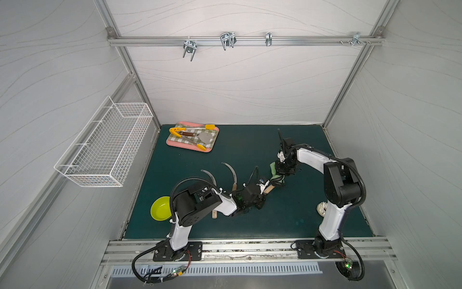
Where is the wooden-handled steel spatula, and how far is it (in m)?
(206, 138), 1.152 m
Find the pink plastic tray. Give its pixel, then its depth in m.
(201, 137), 1.145 m
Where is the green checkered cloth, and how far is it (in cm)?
(189, 133), 117.1 cm
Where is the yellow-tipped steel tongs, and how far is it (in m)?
(211, 127), 1.211 m
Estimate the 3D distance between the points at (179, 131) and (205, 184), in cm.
72.7
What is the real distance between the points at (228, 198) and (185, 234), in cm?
18.7
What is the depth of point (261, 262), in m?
0.723
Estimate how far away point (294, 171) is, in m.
0.893
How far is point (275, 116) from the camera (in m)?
1.238
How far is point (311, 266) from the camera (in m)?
0.720
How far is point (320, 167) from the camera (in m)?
0.599
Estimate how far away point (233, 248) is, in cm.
76.1
